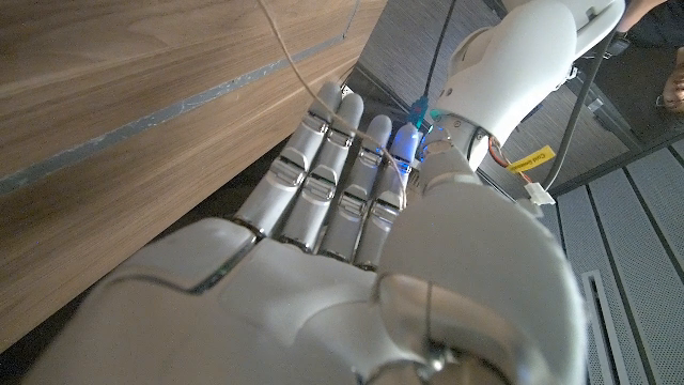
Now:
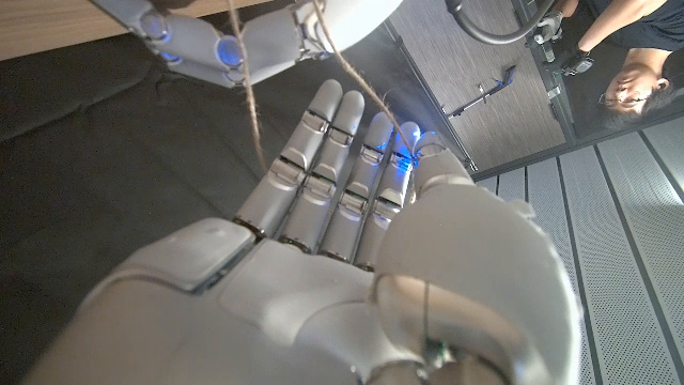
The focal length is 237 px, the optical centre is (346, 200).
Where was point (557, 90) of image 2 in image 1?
[598, 101]
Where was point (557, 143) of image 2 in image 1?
[618, 153]
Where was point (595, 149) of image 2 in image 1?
[670, 149]
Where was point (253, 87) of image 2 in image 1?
hidden
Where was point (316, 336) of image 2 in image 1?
moved
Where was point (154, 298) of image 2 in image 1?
on the gripper
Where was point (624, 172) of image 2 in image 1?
out of view
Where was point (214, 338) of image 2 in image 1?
on the gripper
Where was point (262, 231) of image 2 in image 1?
on the gripper
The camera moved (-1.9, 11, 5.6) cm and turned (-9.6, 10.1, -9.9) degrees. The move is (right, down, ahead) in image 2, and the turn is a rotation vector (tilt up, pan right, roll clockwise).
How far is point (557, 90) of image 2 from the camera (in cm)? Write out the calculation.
In image 1: (598, 101)
Lens distortion: small, but non-square pixels can throw off triangulation
Depth ≈ 159.4 cm
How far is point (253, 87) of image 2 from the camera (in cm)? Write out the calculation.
In image 1: hidden, so can't triangulate
Depth ≈ 51.5 cm
